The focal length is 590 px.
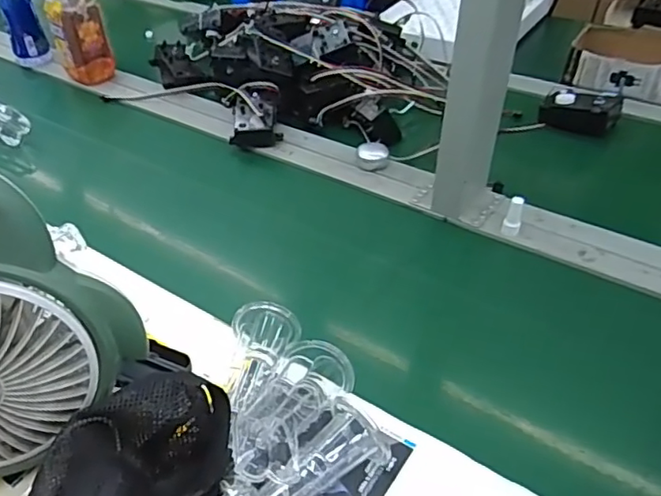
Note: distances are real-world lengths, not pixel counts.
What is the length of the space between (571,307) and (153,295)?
0.500 metres

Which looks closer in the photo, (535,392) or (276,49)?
(535,392)

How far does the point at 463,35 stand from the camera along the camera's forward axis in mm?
640

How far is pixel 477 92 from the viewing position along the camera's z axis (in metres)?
0.671

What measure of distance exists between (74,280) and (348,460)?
0.263 m

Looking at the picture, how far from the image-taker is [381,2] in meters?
1.221

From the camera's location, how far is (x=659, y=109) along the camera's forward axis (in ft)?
3.333

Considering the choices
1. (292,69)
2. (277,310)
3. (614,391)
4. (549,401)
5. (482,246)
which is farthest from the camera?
(292,69)

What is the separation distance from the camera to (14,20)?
3.641 ft

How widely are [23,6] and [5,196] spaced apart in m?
0.905

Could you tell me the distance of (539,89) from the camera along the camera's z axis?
107.1 cm

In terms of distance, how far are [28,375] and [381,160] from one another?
1.867 feet

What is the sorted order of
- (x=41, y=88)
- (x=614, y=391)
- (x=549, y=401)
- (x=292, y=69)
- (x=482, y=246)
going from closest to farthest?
(x=614, y=391)
(x=549, y=401)
(x=482, y=246)
(x=292, y=69)
(x=41, y=88)

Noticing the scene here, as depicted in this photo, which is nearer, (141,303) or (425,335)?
(141,303)

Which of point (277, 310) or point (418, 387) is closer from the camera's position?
point (277, 310)

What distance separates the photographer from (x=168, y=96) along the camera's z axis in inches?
41.10

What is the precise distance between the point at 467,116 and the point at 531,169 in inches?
33.57

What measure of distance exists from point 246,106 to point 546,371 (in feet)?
1.870

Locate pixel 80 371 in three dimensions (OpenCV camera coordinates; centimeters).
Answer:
(-20.2, 10.0, 45.3)

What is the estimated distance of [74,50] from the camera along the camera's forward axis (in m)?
1.041

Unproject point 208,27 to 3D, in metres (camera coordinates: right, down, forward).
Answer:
(-0.234, -0.414, 1.130)

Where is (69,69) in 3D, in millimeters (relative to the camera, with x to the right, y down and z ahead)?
(-482, -328, 1074)

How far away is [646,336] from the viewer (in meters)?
0.633
